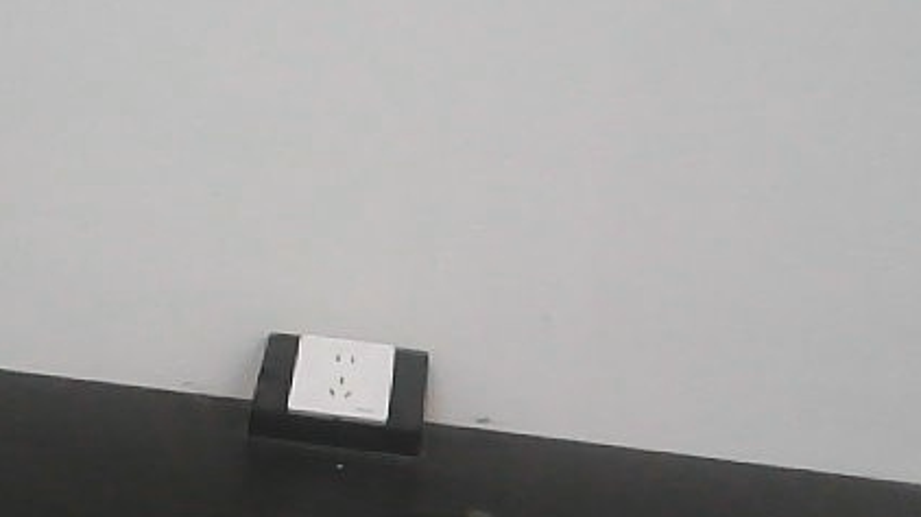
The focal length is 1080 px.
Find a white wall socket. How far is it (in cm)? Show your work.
Position in the image: (343, 376)
Edge pixels: (294, 372), (391, 385)
Apparent size = sqrt((391 - 294)**2 + (385 - 372)**2) = 98 px
Real size ~ 8.5 cm
Distance = focal length * real size / apparent size = 1080 * 8.5 / 98 = 93.7 cm
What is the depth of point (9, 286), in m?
0.98
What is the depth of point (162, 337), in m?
0.98
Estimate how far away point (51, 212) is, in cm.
95.6
